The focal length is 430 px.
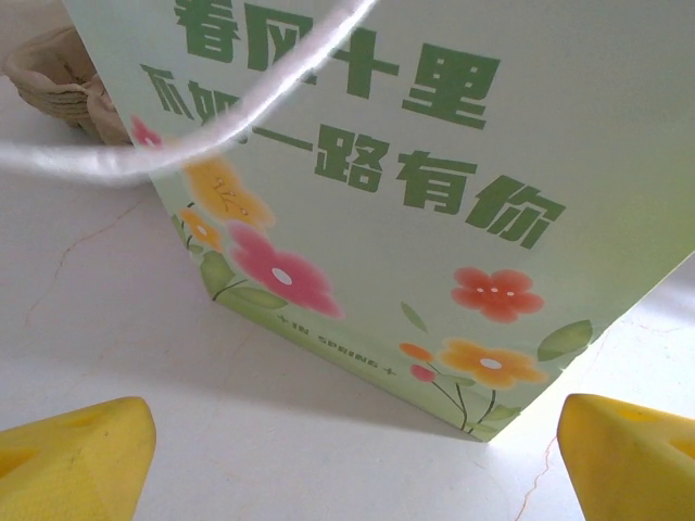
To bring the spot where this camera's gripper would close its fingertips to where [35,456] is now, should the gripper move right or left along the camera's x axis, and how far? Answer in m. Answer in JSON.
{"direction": "left", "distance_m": 0.052}

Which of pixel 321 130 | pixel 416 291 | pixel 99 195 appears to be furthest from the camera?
pixel 99 195

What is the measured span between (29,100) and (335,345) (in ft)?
1.16

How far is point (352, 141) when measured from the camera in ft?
0.39

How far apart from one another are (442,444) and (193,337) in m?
0.17

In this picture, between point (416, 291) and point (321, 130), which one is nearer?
point (321, 130)

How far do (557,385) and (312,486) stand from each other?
0.548ft

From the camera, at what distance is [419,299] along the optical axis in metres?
0.17

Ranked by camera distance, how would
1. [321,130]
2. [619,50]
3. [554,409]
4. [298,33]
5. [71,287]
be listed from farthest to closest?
[71,287], [554,409], [321,130], [298,33], [619,50]

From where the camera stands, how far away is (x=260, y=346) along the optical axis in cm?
28.7

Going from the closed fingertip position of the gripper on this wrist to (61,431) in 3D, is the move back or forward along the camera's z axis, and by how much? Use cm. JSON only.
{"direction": "back", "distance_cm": 1.9}

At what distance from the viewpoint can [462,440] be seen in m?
0.26

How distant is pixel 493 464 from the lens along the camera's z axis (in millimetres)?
247

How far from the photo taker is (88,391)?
26.6 centimetres

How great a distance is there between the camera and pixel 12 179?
37.8 cm

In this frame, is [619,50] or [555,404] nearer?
[619,50]

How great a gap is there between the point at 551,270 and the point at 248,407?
0.20 m

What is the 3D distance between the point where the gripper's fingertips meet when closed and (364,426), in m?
0.18

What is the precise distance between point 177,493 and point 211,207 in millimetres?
162

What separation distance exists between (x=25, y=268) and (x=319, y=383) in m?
0.24

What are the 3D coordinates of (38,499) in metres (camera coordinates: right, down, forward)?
(-0.046, 0.035, 0.062)

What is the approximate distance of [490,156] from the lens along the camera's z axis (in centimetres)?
10.2

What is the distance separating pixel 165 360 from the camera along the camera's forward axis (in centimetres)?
28.0

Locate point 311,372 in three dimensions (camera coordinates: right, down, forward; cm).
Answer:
(-2.4, 7.3, 27.8)

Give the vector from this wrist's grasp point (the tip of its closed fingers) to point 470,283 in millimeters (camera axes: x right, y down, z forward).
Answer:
(40, -27, 50)

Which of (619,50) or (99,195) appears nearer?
(619,50)

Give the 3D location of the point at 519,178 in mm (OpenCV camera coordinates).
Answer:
(41, -20, 103)
